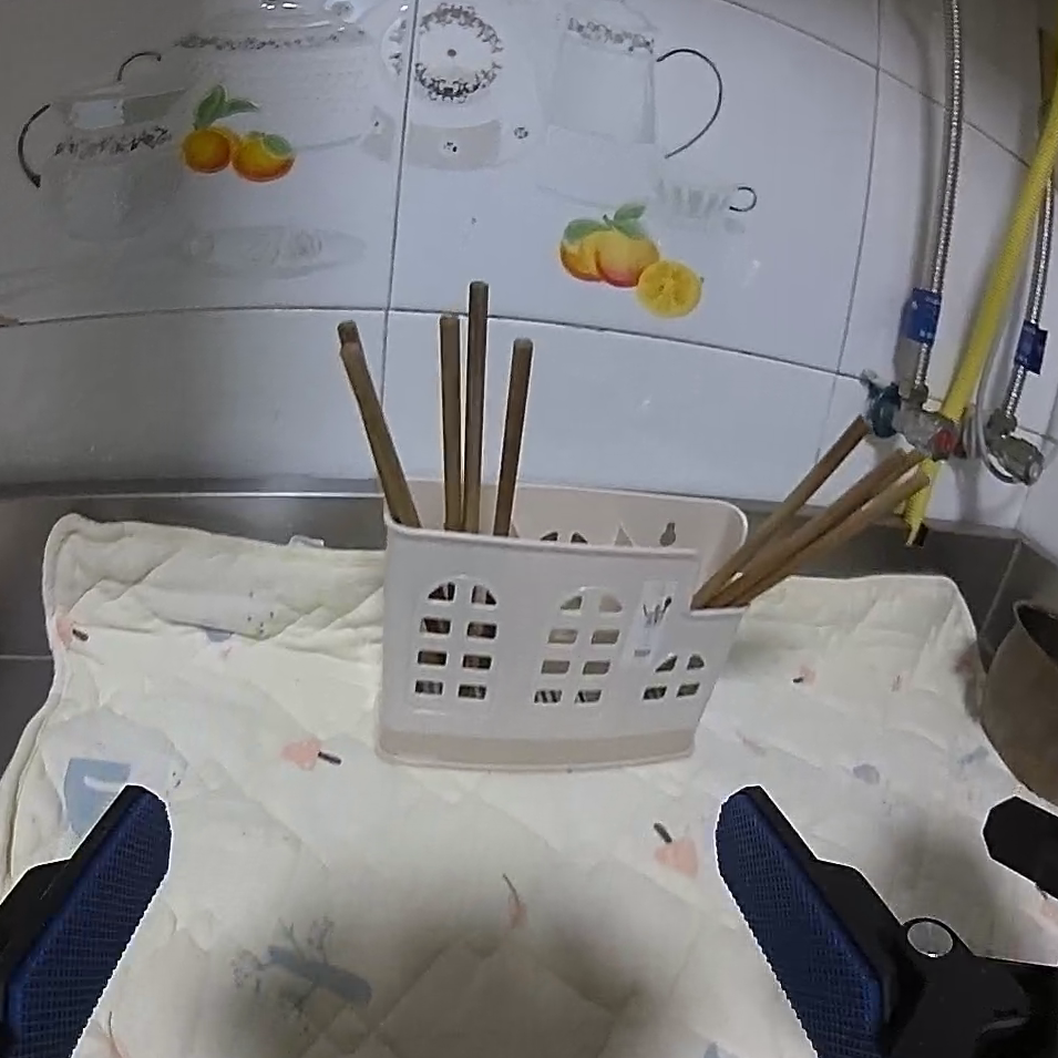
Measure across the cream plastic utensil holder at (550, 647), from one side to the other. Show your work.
True span: about 15.6 cm
Opposite edges: (557, 768), (568, 488)
Span in pixels = sqrt((568 - 557)^2 + (768 - 488)^2) = 280 px
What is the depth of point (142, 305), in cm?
35.1
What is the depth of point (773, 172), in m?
0.350
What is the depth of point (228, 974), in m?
0.246
